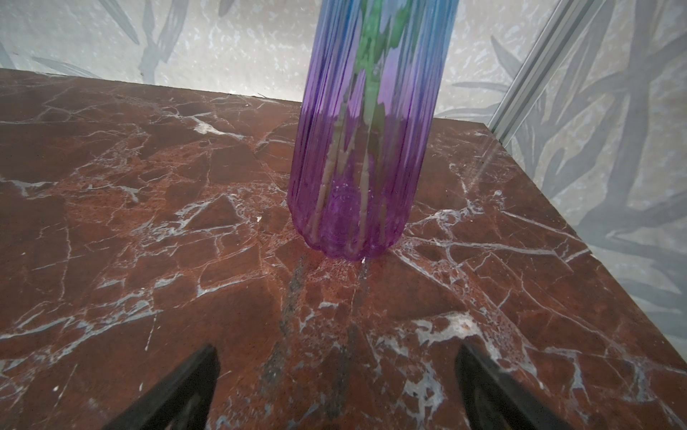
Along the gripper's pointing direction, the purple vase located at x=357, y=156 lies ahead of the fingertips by 8.7 cm.
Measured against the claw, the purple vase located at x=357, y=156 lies right.
